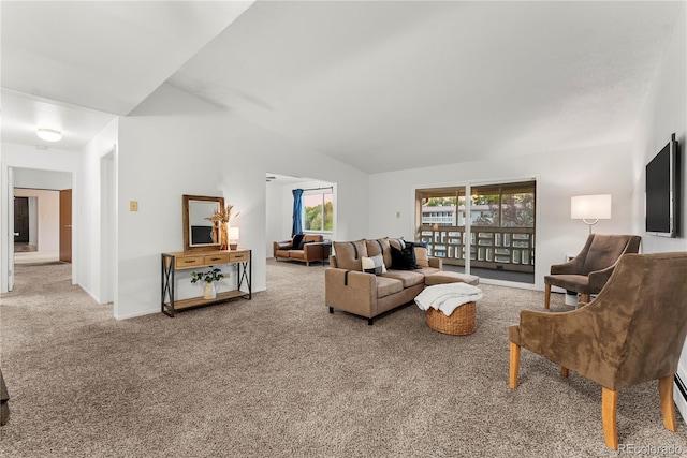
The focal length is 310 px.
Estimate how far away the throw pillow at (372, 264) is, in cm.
403.5
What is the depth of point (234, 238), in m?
4.52
